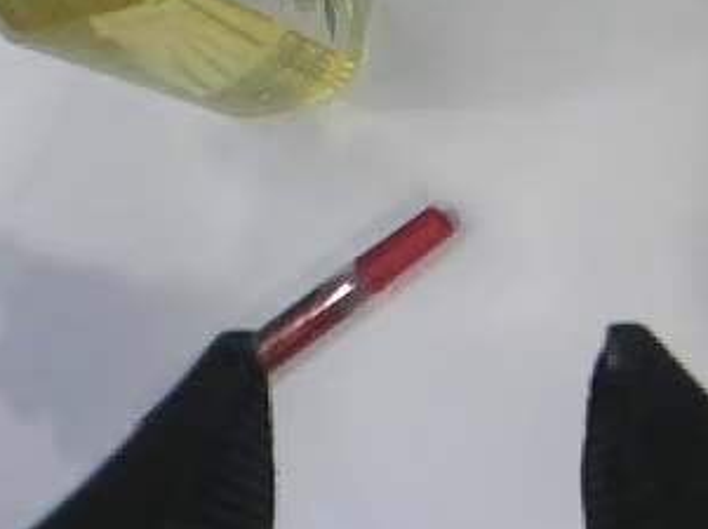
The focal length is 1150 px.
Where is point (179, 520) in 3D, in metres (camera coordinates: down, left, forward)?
(0.018, 0.012, 0.086)

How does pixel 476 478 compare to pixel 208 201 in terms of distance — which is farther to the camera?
pixel 208 201

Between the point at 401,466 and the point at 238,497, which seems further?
the point at 401,466

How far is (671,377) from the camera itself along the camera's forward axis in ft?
0.344

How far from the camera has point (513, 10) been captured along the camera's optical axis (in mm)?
378

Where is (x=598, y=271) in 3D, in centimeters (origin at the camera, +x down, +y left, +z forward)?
(0.2, -7.7, 36.1)

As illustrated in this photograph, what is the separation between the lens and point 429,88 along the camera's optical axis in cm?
38.8

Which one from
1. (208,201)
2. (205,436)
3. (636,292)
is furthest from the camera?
(208,201)

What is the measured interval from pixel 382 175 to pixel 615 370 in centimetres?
28.8

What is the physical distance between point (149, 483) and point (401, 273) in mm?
296

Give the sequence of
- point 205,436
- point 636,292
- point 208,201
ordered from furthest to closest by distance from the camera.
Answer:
point 208,201 → point 636,292 → point 205,436

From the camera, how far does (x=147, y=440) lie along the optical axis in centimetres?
9.7

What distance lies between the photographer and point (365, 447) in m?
0.389

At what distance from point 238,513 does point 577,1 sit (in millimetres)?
298

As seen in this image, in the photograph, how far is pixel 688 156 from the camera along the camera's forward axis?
1.156 feet

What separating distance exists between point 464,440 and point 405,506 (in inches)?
1.13

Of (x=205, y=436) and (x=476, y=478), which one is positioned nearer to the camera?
(x=205, y=436)

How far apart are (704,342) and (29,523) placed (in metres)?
0.249

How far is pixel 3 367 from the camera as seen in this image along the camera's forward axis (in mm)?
449

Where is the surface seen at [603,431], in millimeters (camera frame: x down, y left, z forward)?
(15, -23, 109)

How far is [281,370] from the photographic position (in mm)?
404

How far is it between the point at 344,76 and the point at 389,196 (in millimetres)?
45

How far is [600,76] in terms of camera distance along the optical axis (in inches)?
14.36
